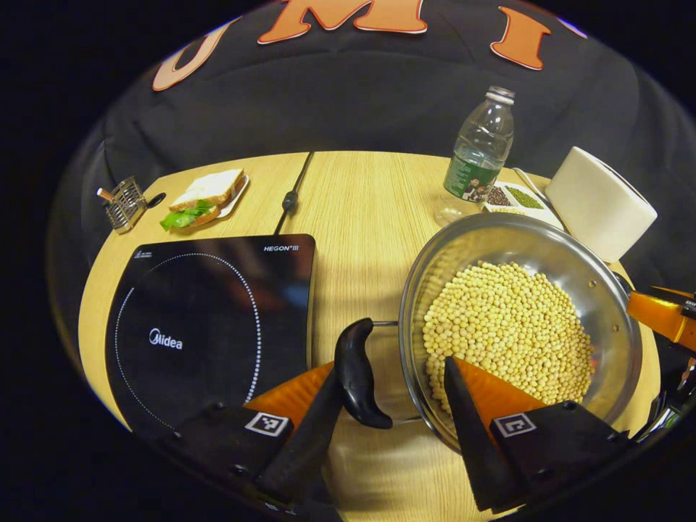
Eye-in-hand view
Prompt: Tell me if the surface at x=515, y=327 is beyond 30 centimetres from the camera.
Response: no

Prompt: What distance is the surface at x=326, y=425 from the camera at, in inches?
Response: 3.5 inches

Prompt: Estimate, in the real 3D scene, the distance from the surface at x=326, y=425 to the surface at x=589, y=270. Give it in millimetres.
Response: 292 millimetres

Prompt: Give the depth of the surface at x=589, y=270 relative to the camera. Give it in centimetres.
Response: 14.5 centimetres

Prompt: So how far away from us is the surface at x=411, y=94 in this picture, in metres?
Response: 0.345 metres

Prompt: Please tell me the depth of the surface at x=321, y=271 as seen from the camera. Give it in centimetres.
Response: 24.4 centimetres

